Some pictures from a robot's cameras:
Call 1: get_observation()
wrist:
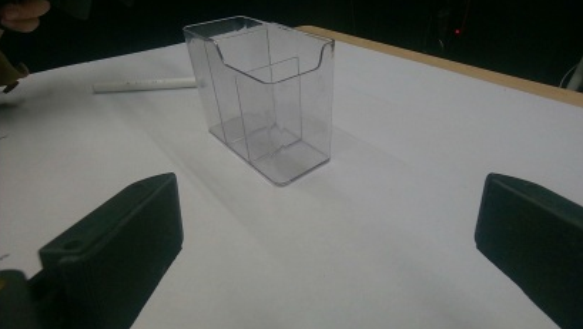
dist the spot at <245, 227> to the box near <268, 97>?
9.0 centimetres.
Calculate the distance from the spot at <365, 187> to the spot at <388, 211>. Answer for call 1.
2.9 centimetres.
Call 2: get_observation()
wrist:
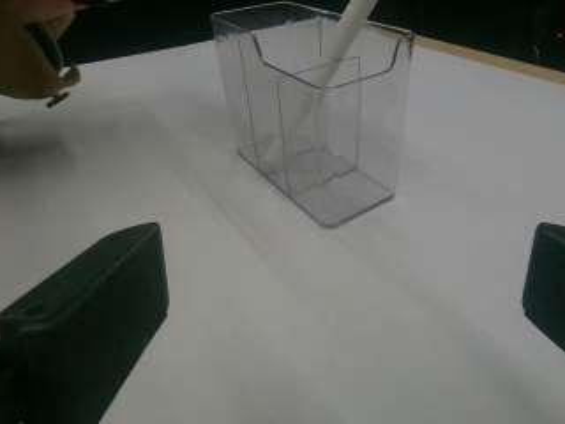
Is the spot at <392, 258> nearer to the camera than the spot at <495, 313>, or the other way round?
The spot at <495, 313>.
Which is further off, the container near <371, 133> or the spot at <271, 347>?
The container near <371, 133>.
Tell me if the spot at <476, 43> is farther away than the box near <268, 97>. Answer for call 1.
Yes.
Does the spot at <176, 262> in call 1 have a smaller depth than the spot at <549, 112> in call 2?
Yes.
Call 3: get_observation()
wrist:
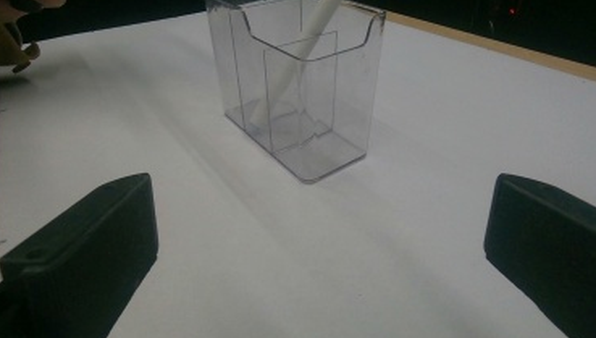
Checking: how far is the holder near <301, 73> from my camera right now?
18.9 centimetres.
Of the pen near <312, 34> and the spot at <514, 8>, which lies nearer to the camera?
The pen near <312, 34>.
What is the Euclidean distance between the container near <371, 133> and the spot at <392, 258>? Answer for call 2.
6.9 centimetres.
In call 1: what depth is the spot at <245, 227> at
21.5 centimetres.
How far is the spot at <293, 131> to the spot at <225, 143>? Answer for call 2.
12.7 centimetres.
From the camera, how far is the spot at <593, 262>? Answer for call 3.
6.7 centimetres.
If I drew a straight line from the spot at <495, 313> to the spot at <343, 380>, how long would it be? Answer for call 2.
8.1 centimetres.
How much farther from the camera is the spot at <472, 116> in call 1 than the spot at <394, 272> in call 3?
14.3 centimetres.
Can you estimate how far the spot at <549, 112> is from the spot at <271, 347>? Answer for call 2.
33.5 centimetres.
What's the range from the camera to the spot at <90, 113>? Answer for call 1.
36.6 centimetres.
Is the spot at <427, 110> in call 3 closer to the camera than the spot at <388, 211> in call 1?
No.
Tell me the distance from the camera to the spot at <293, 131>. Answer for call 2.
21.4 centimetres.
